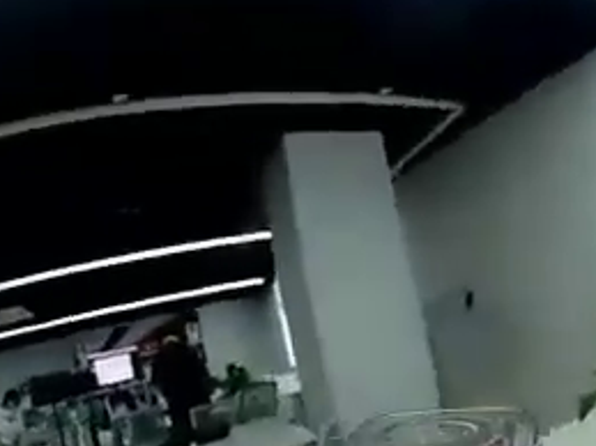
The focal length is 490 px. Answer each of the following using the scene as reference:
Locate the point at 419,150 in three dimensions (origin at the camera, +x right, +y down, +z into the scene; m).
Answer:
(1.061, -0.666, 4.283)

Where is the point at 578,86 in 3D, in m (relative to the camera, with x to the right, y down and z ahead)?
(1.645, -0.935, 2.603)

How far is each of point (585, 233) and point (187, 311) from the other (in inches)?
191.37

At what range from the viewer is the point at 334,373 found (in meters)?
2.967

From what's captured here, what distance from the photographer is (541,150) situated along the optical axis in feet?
9.625

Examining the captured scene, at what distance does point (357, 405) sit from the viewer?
9.608 ft

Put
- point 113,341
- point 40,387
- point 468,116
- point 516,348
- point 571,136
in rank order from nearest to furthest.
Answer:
1. point 571,136
2. point 516,348
3. point 468,116
4. point 40,387
5. point 113,341

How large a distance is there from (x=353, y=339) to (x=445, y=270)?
4.358 feet

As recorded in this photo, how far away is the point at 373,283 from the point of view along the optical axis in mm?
3215

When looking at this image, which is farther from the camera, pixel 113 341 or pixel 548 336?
pixel 113 341

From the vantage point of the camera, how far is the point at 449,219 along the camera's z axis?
154.23 inches

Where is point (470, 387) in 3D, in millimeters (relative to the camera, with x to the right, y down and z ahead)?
(1382, 1334, 3626)

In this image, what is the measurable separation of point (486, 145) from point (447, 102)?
454 mm

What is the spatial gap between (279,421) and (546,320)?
6.654 feet

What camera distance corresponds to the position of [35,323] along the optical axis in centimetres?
572.6

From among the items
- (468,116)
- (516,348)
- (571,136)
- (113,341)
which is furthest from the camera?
(113,341)

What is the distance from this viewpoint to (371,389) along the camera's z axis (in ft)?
9.780

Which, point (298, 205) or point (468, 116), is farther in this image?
point (468, 116)

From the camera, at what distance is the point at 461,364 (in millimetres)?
3758

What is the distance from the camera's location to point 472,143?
11.914 feet

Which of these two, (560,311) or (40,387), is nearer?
(560,311)

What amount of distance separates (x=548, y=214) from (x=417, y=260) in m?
1.670

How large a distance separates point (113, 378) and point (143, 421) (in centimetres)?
105.8
